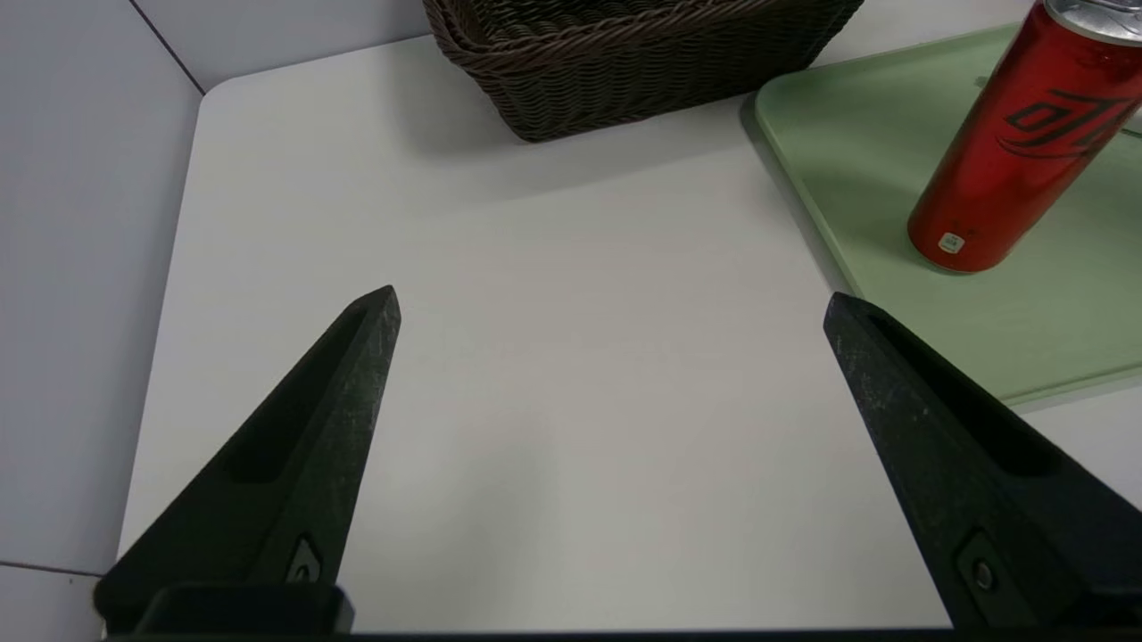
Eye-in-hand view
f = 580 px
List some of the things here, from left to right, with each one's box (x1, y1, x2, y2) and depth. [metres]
1. brown wicker basket: [424, 0, 863, 142]; 0.338 m
2. green tray: [755, 26, 1142, 403]; 0.392 m
3. red soda can: [908, 0, 1142, 273]; 0.225 m

